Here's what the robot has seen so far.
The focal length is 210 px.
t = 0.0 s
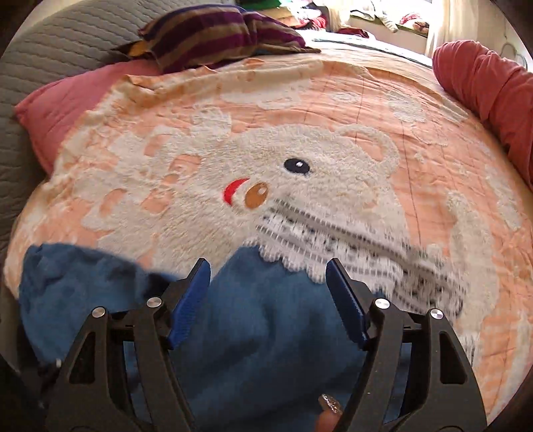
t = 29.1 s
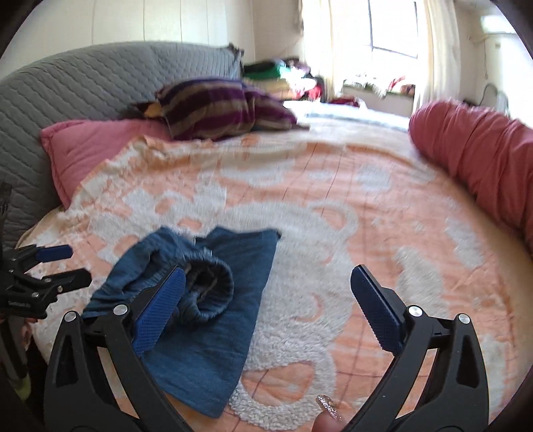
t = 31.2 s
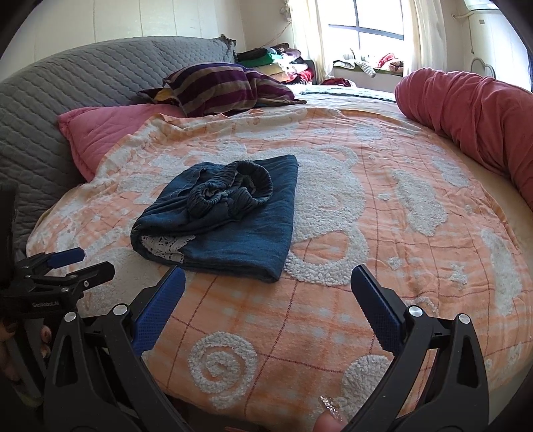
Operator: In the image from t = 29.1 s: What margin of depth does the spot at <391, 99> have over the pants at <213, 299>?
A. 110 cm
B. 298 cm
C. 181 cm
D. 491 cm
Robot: C
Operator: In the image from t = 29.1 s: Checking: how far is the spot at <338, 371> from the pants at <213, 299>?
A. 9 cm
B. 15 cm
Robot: B
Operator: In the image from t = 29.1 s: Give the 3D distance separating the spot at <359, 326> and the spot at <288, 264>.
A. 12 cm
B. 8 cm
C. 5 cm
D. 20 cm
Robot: A
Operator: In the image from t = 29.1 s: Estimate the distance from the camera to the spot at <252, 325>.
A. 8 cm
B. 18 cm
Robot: B
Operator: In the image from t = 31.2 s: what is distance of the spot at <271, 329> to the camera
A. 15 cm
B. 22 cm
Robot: A
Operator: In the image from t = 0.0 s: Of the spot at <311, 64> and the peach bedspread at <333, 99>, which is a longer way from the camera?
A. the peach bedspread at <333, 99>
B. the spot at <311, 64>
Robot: B
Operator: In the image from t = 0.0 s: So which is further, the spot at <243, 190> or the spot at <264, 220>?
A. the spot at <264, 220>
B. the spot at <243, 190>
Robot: B
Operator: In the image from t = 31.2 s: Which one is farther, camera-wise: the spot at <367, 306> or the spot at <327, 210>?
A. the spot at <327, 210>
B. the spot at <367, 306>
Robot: A
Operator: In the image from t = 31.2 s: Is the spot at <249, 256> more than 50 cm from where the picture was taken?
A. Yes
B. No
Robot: B
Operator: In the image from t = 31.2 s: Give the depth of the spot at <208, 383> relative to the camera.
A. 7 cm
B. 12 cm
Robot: B
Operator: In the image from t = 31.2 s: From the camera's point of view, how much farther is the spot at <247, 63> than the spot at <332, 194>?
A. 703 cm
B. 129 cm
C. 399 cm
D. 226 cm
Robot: B
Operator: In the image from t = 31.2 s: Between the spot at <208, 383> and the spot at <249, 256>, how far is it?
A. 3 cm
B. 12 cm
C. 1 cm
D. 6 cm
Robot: B
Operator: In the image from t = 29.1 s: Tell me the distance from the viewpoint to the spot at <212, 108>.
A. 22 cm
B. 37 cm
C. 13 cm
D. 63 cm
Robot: D
